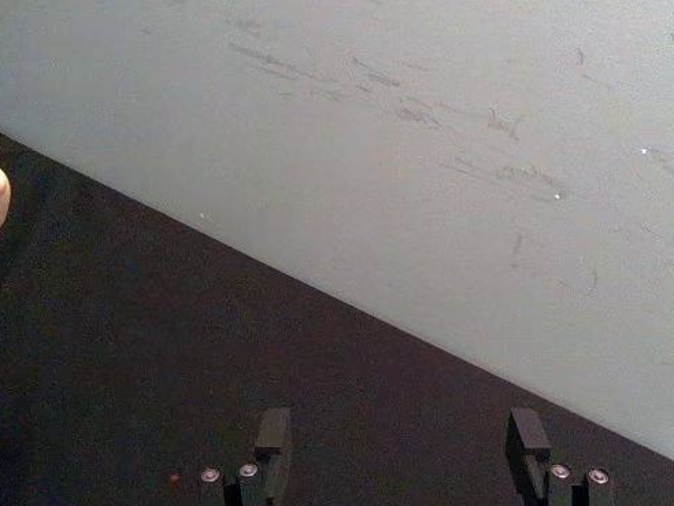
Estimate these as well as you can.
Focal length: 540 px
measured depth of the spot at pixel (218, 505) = 13 centimeters
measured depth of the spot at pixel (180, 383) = 33 centimeters
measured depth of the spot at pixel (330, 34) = 39 centimeters
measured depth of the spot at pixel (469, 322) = 43 centimeters
